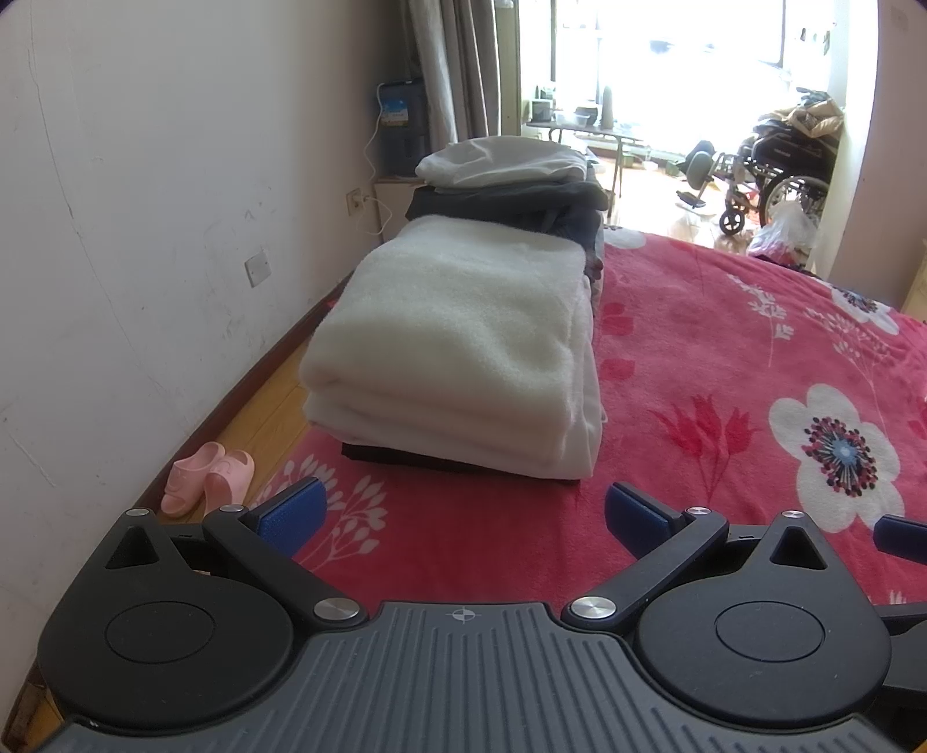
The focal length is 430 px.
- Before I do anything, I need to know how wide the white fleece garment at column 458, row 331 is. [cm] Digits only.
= 20.3
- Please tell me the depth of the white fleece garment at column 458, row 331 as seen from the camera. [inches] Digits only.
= 12.1
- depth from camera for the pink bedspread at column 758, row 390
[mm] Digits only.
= 471
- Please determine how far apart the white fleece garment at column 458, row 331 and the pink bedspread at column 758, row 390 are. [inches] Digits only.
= 16.6
